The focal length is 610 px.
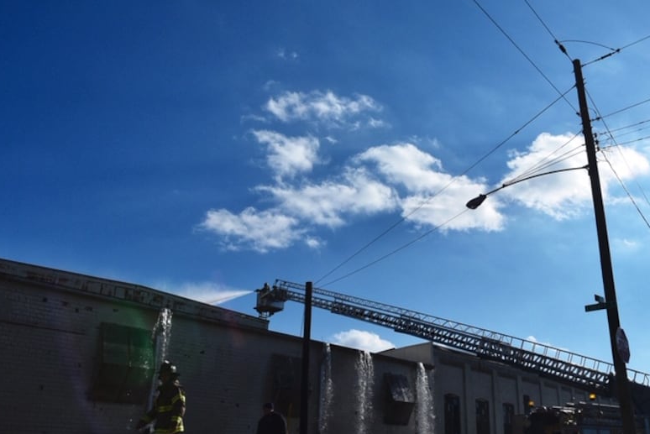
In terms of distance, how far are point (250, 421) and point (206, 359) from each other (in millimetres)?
2677

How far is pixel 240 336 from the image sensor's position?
22.7m

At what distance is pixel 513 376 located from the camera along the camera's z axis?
1329 inches

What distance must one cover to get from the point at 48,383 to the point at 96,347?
1.52m

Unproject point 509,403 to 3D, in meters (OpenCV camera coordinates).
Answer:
(10.48, 10.61, 33.22)

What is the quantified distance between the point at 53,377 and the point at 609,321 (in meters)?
14.7

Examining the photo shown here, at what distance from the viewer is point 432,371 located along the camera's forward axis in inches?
1167

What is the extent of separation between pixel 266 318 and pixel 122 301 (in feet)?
84.2

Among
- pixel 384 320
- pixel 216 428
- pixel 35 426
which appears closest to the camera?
pixel 35 426

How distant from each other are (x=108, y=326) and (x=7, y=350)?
102 inches

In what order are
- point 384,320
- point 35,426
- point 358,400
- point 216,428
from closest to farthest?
point 35,426
point 216,428
point 358,400
point 384,320

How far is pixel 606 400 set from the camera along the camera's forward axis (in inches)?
1317

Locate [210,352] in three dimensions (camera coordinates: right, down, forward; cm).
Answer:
(-364, 461, 2172)

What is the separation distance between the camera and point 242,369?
2227 cm

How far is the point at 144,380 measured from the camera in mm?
19876

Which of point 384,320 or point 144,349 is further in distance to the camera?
point 384,320

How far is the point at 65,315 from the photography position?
18981 millimetres

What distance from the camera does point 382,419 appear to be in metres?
26.4

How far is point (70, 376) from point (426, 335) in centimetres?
2287

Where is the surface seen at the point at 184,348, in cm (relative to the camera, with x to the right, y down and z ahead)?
(-434, 433, 2117)

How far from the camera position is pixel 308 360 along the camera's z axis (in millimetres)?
21989

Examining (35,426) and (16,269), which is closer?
(35,426)

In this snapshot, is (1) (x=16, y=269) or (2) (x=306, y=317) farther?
(1) (x=16, y=269)
